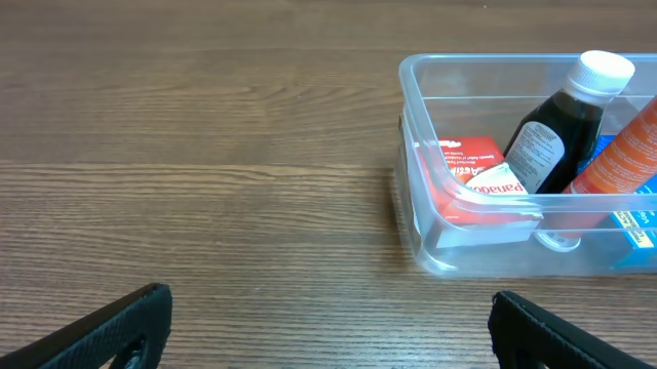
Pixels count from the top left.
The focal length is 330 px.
The dark bottle located at <555, 136> sits 0.21 m from the gripper's fingertips.
